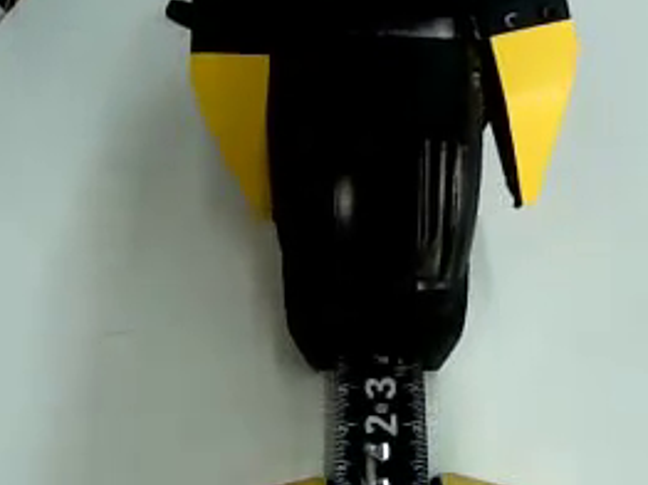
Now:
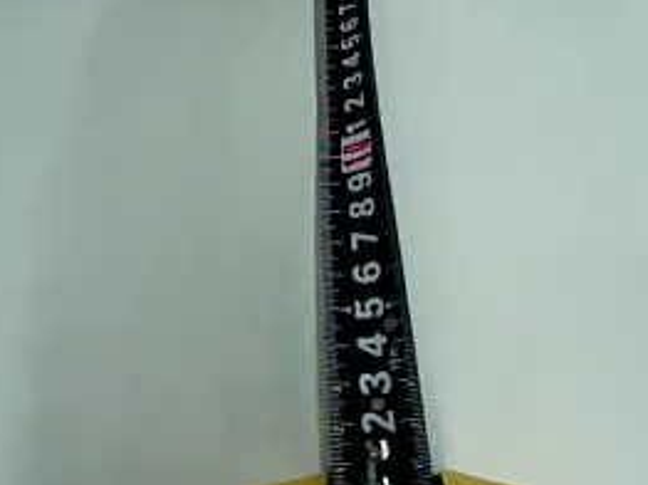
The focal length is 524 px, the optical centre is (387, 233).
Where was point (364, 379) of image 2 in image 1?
moved
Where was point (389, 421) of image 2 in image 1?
moved
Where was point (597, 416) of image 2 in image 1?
out of view
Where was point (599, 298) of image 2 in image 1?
out of view
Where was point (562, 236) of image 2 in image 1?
out of view
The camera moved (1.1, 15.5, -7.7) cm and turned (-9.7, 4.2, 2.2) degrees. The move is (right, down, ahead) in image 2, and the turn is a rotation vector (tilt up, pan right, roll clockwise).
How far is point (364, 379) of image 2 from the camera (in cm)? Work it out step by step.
Match in image 1: it moved, so can't triangulate
Depth ≈ 12.6 cm
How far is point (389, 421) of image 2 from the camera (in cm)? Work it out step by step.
Match in image 1: it moved, so can't triangulate
Depth ≈ 12.0 cm
